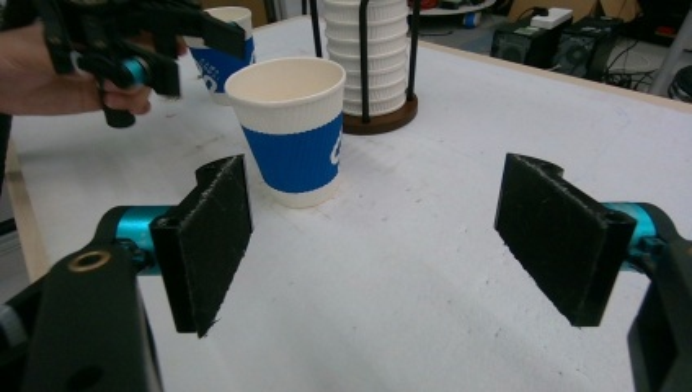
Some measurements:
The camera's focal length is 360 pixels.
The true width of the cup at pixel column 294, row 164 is 64 millimeters.
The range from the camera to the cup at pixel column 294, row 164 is 241 millimeters.
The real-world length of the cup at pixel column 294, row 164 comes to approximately 108 millimeters.
